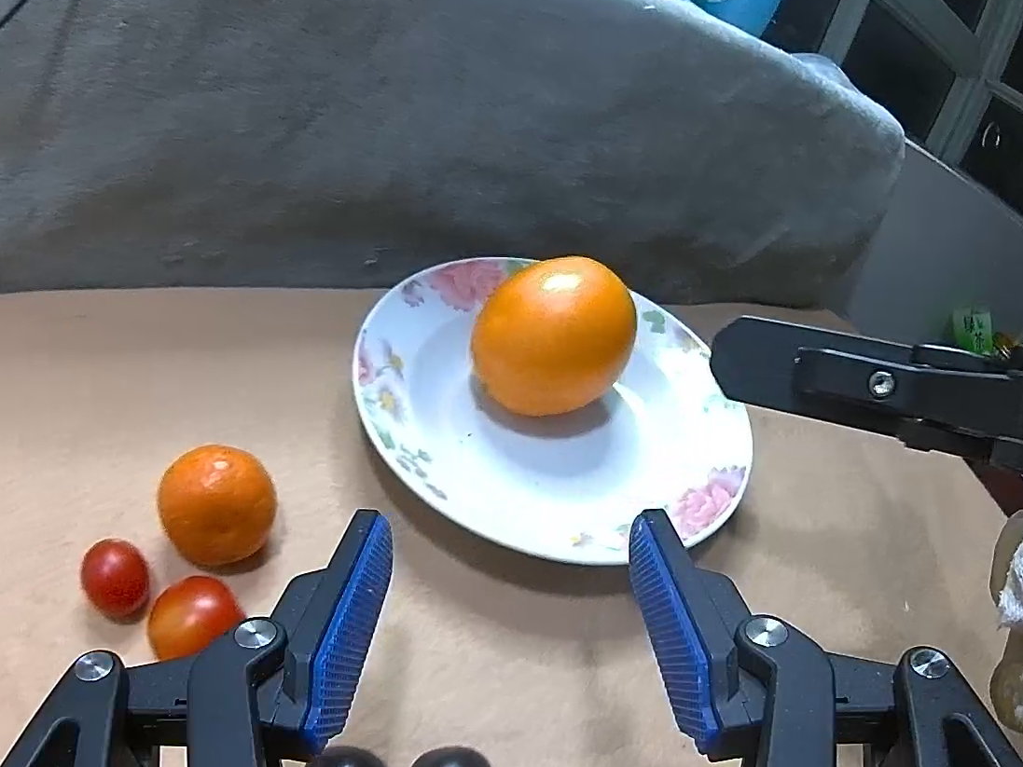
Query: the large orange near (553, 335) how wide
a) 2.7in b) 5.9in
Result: a)
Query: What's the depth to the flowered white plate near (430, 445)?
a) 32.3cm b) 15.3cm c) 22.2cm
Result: c)
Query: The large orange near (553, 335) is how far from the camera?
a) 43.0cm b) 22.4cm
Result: b)
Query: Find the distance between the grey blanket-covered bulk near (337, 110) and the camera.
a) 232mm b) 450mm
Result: a)
